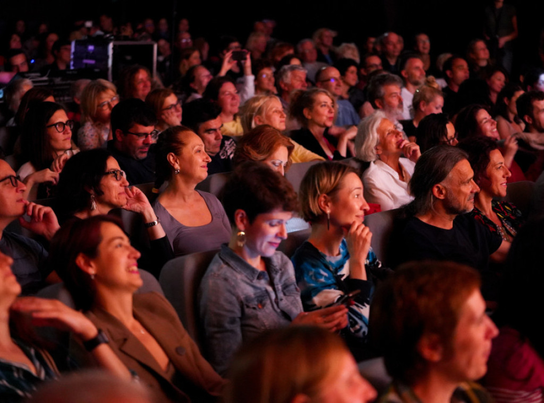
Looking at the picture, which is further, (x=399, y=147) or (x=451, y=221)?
(x=399, y=147)

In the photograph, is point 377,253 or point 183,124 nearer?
point 377,253

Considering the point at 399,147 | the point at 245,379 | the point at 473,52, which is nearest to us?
the point at 245,379

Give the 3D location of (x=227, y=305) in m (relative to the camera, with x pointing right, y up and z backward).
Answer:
(-0.14, -0.32, -4.11)

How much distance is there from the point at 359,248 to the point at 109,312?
4.54ft

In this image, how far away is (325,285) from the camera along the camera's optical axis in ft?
15.8

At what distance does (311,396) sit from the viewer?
7.91 ft

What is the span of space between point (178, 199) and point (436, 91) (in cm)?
485

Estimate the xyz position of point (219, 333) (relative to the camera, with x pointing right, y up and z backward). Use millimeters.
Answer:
(-162, -405, -4102)

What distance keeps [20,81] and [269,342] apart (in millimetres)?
8530

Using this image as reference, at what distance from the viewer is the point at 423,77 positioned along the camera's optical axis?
13.8 m

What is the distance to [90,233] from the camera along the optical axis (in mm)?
3752

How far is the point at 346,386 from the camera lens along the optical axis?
2.53 m

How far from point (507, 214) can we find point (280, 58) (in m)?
8.66

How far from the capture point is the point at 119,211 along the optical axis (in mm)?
5797

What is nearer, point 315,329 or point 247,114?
point 315,329

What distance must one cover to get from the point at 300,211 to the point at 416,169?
121 centimetres

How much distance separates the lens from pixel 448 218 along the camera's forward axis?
5.95 metres

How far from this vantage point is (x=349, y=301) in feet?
14.7

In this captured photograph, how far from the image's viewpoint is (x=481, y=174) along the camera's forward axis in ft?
22.1

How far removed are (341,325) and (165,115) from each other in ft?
17.8

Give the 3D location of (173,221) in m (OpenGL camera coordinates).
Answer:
(-0.44, -0.09, -6.04)

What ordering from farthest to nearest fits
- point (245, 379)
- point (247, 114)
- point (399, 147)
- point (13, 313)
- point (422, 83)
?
point (422, 83)
point (247, 114)
point (399, 147)
point (13, 313)
point (245, 379)
